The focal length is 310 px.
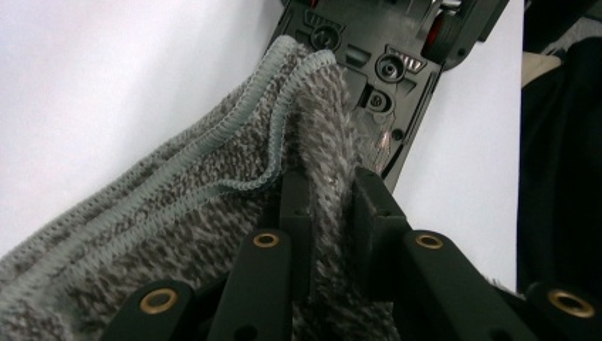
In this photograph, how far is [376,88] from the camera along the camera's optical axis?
4.19 inches

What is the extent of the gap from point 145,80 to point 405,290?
0.147 m

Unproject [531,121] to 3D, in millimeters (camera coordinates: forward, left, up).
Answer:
(269, -203, 43)

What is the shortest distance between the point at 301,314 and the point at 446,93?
13.9 centimetres

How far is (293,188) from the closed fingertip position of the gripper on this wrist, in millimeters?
28

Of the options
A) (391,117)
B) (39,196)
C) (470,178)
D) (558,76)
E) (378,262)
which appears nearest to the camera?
(378,262)

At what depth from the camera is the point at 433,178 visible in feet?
0.503

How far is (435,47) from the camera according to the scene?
0.110 metres

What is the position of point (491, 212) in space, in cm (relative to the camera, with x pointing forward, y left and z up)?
(15.2, -9.5, -2.1)

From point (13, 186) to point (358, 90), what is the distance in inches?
5.99

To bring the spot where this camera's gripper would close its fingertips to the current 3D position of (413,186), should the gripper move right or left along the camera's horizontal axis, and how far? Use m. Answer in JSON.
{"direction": "right", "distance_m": 0.046}

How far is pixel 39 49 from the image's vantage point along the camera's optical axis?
0.148 metres

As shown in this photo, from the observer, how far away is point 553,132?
0.250 meters

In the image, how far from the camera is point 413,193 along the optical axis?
0.151 metres

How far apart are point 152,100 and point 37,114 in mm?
51

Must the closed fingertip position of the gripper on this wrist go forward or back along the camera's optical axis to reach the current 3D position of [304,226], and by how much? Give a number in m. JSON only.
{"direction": "back", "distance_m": 0.039}

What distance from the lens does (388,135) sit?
0.107 meters

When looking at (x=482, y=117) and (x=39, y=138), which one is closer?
(x=39, y=138)

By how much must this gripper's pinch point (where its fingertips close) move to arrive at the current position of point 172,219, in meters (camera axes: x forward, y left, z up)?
(0.002, 0.058, -0.011)

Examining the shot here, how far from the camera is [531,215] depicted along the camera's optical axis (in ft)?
0.757

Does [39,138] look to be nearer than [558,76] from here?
Yes

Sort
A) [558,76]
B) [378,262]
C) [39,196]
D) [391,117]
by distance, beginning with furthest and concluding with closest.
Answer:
[558,76]
[39,196]
[391,117]
[378,262]

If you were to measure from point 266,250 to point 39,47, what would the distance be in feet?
0.539

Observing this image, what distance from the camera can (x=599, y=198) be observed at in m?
0.209

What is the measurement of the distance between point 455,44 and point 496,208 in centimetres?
9.0

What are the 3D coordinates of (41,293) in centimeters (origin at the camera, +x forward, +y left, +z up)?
(10.3, 8.8, -4.1)

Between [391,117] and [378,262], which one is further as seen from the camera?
[391,117]
